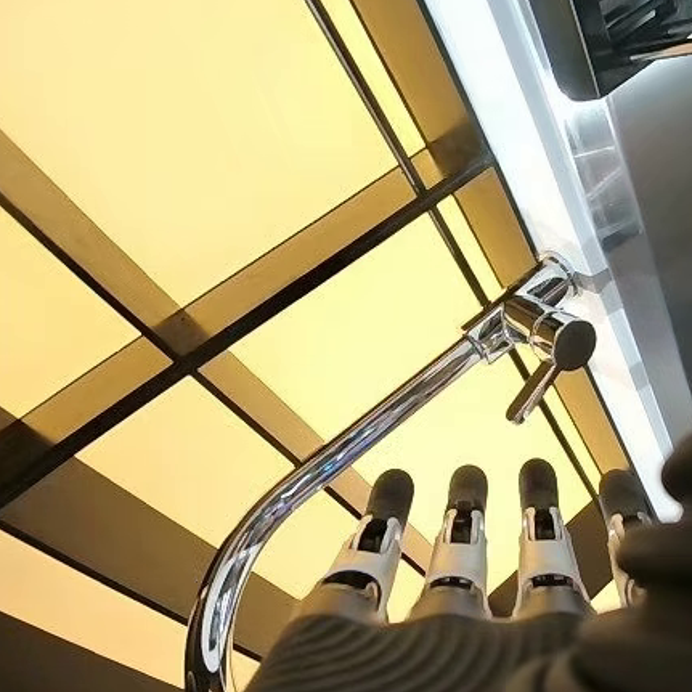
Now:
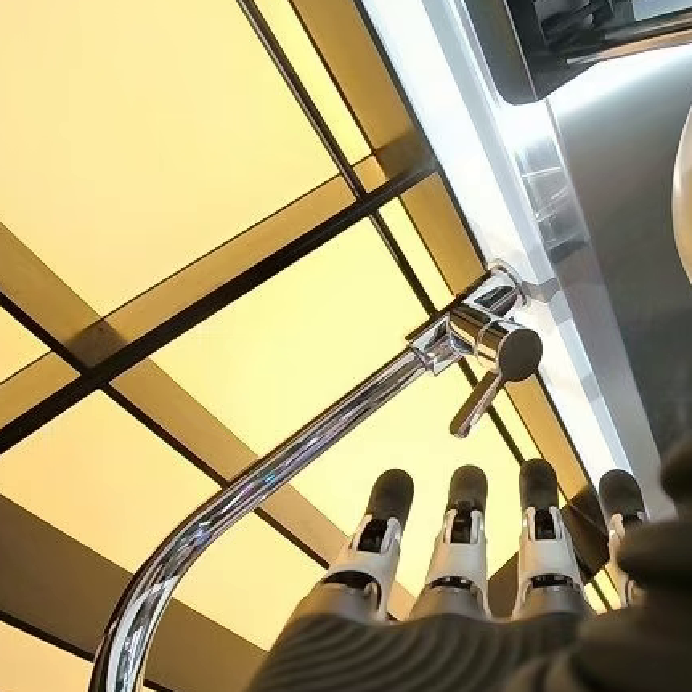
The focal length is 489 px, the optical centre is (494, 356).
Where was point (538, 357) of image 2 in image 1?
[592, 346]
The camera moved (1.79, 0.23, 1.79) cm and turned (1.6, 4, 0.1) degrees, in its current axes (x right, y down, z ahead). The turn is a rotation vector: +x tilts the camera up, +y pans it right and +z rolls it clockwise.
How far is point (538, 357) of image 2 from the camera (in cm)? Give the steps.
Same point in image 1: (592, 346)
Lens distortion: small
Without the rotation = (592, 346) rotated by (-1.6, -4, -0.1) degrees = (557, 360)
Shift in x = 557 − 538 = 19 px
Pixels from centre = 557 − 494 = 63 px
Depth = (focal length × move right − pixels from centre × move ahead) / shift = (489 × 1.79 − 63 × 1.79) / 19 = (875.31 − 112.77) / 19 = 762.54 / 19 = 40.1 cm
